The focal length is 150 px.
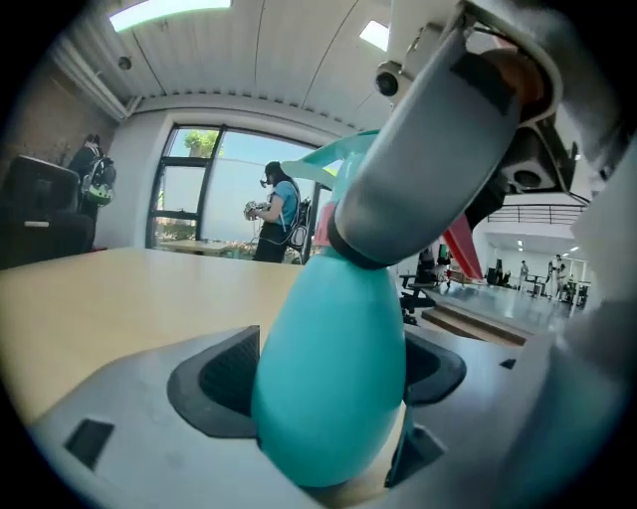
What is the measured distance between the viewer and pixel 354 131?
6.466ft

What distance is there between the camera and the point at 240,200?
6.567 feet

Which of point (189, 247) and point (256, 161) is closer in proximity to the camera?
point (189, 247)

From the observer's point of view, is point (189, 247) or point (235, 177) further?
point (235, 177)

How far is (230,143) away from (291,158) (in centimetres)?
100.1

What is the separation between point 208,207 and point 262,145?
126.4 cm

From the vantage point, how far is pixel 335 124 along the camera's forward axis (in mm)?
1863

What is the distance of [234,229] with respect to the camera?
80.44 inches

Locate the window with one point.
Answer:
[235, 187]

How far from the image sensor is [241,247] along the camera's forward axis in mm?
2118

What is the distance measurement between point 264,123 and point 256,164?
0.626 metres

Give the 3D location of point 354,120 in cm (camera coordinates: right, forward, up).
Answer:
(49.8, 176.9, 204.7)

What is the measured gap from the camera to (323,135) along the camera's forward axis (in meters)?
1.920

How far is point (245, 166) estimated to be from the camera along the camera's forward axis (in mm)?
1931

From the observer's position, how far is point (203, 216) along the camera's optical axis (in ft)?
6.061

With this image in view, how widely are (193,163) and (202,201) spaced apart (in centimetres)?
62.3

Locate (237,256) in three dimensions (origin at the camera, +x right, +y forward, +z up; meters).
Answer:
(-1.296, 2.122, -0.011)

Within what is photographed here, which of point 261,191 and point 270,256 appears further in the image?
point 261,191
